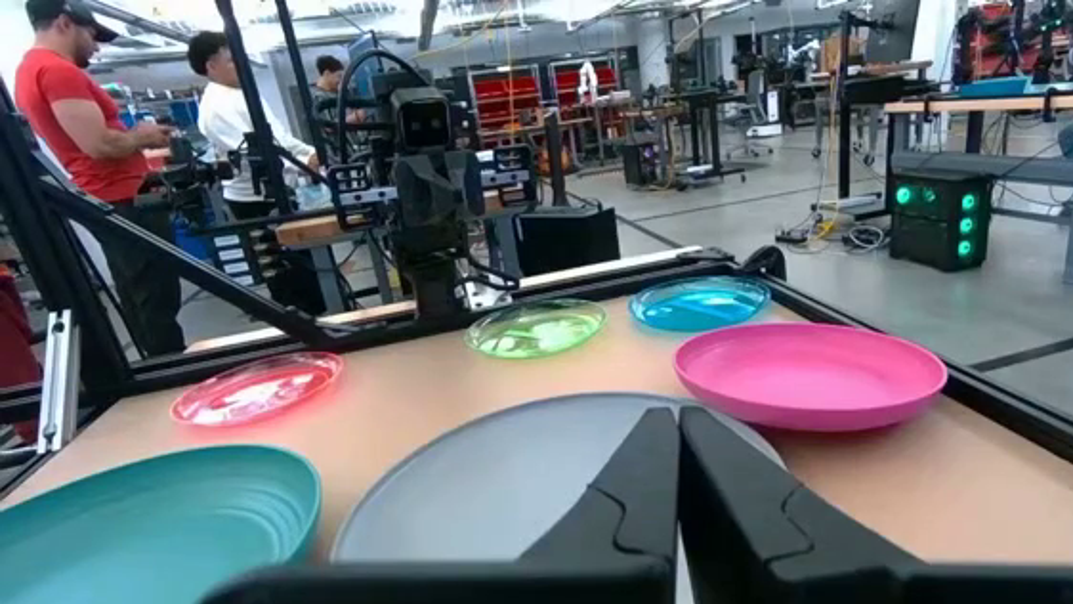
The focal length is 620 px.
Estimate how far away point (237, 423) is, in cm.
55.4
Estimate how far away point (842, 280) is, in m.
3.37
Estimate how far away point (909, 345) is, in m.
0.49
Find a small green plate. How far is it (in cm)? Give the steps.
Location: (531, 331)
Edges: (466, 341), (604, 319)
Size in the image = √((604 − 466)² + (341 − 319)²) = 140 px
Physical size ≈ 15.1 cm
Distance from the camera = focal length × physical size / size in the image = 620 × 15.1 / 140 = 66.9 cm
